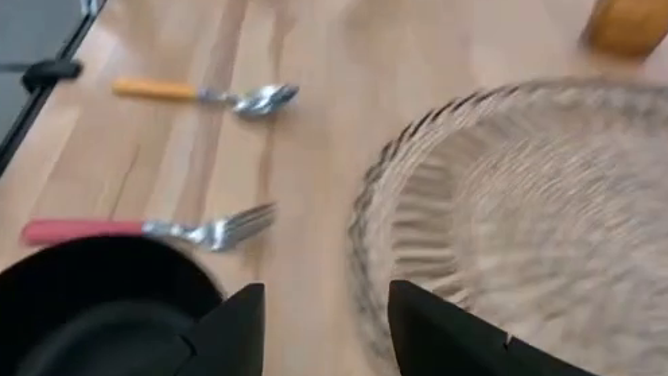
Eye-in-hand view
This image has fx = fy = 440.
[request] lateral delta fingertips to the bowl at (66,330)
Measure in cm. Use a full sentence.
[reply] To line the gripper up with the bowl at (66,330), it needs to move 14.8 cm left.
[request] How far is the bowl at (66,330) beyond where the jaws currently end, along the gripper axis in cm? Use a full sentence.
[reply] Counting only the direction the gripper points, the bowl at (66,330) is ahead of the jaw tips by 13.7 cm.
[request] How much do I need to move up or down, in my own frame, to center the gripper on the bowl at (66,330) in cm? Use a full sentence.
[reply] In the gripper frame, the vertical correction needed to align with the bowl at (66,330) is 10.3 cm down.
